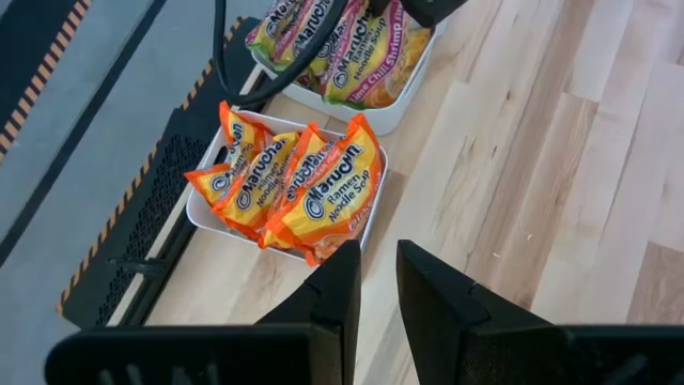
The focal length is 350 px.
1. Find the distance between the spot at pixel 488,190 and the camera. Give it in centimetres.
41.3 cm
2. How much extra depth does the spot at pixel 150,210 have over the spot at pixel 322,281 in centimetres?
70.4 cm
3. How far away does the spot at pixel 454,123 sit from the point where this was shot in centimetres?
44.3 cm
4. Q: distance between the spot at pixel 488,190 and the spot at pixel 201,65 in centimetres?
151.1 cm
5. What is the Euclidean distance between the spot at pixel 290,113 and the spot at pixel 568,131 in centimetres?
35.5 cm
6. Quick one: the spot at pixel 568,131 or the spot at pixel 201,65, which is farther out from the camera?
The spot at pixel 201,65
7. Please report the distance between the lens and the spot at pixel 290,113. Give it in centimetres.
48.1 cm
